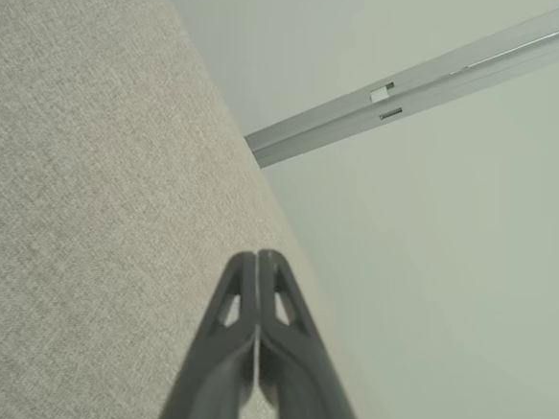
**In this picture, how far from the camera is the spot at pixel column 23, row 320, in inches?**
6.3

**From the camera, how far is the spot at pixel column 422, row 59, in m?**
0.705

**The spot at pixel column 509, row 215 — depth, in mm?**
830

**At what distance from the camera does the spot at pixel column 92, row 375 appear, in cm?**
18.0

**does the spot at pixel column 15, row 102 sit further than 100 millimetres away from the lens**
Yes.

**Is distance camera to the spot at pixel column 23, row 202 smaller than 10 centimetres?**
No.

